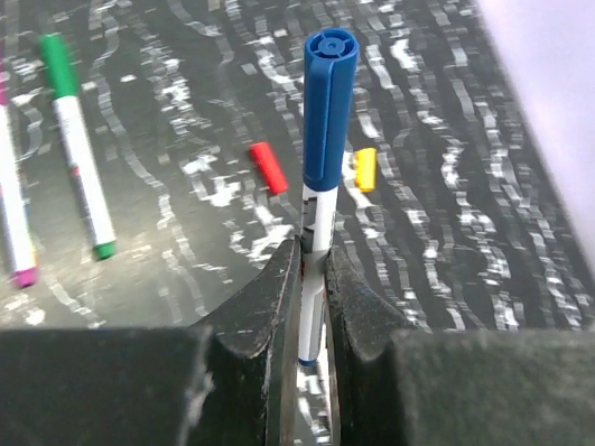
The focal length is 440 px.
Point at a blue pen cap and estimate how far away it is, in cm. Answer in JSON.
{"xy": [329, 49], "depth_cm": 9.9}
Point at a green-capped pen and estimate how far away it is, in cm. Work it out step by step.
Location: (55, 55)
Opposite edges: (50, 34), (106, 258)
Span in the image = √((106 − 50)² + (258 − 34)²) = 231 px
True span ≈ 14.2 cm
Depth = focal length × true span / span in the image = 440 × 14.2 / 231 = 27.0 cm
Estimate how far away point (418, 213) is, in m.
0.445
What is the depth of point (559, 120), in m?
0.665
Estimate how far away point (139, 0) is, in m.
0.323
